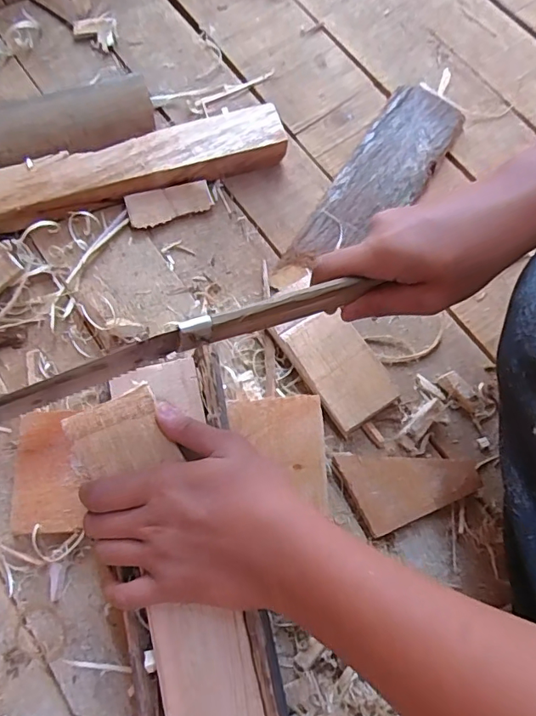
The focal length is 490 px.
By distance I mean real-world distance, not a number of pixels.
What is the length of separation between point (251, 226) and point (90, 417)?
0.252m

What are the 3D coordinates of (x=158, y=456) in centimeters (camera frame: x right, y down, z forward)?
(-7.1, 6.4, 30.7)

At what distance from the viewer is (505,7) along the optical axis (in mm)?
592

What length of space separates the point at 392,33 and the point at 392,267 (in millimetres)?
398

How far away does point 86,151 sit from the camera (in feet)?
1.513

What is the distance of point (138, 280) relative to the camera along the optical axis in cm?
44.9

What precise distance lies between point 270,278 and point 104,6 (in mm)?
382

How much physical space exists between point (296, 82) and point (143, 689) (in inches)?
22.23

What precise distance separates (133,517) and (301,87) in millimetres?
470

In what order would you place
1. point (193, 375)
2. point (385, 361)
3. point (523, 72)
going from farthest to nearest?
point (523, 72) → point (385, 361) → point (193, 375)

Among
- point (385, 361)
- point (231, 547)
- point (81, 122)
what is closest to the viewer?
point (231, 547)

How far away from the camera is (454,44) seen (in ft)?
1.855

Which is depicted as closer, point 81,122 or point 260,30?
point 81,122

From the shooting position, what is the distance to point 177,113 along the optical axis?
1.723ft

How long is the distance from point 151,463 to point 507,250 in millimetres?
253

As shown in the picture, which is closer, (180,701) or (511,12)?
(180,701)

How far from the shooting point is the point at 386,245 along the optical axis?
11.84 inches

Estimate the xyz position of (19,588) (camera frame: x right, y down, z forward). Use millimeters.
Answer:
(-187, 174, 344)

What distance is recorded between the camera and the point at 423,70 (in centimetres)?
55.4

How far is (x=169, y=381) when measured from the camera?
0.331 metres

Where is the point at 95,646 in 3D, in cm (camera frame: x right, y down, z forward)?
(-12.7, 21.2, 33.5)

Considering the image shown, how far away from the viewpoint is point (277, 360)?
1.379ft

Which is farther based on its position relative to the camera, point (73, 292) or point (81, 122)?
point (81, 122)
